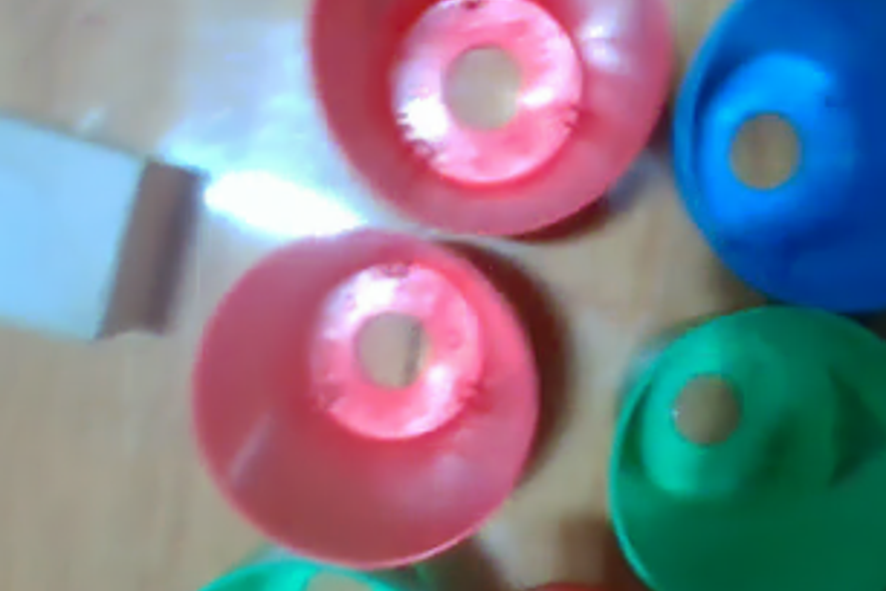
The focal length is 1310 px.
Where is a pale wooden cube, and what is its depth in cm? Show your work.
Pixel: (53, 215)
Edges: (24, 325), (74, 137)
Size in pixels = √((74 - 24)² + (325 - 137)²) = 195 px
Real size ≈ 4.7 cm
Depth = focal length × real size / size in pixels = 1310 × 4.7 / 195 = 31.6 cm
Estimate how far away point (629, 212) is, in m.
0.376
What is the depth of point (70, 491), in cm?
38.4
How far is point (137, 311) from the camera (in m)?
0.363
